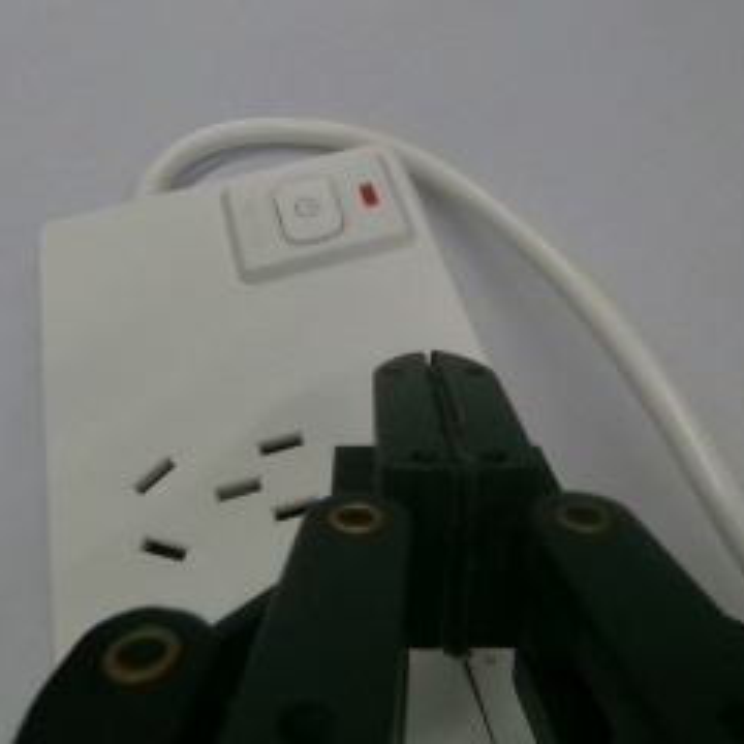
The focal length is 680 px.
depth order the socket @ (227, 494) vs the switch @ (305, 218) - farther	the switch
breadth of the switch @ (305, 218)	1.2 cm
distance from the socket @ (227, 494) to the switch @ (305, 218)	6.3 cm
